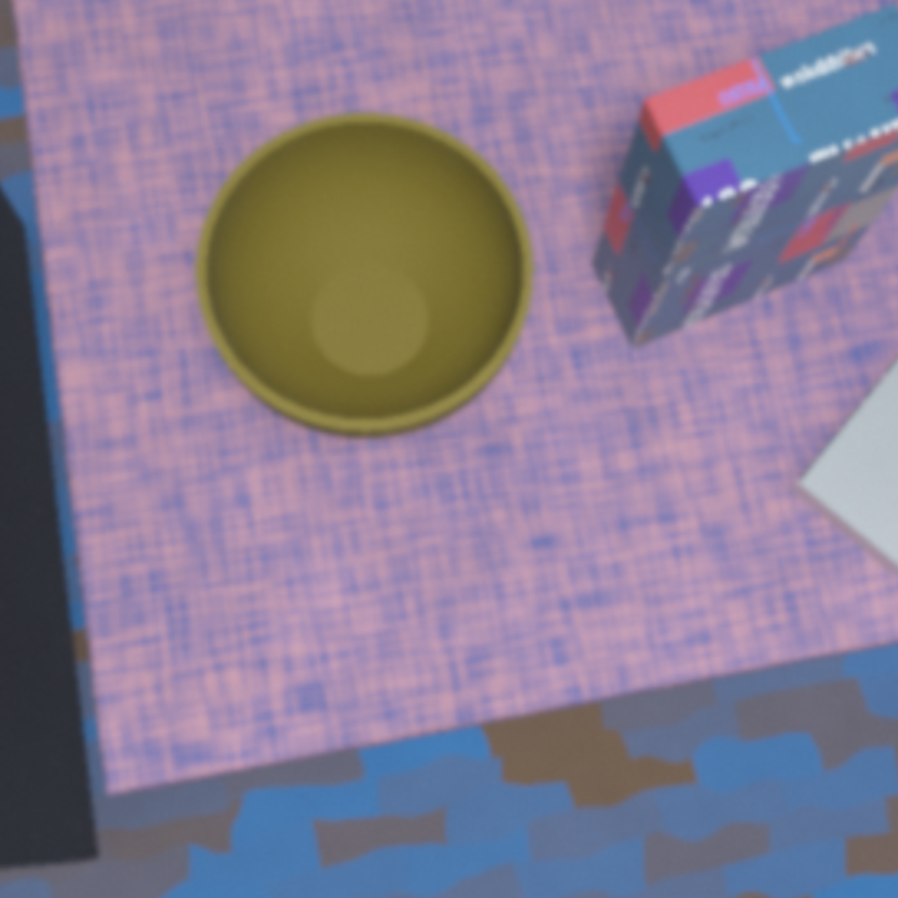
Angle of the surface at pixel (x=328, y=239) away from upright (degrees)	48
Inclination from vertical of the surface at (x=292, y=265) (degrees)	47
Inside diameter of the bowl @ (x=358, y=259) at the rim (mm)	148
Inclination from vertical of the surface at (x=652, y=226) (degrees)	0
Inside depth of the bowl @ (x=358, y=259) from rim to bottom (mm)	82
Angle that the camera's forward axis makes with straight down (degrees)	13
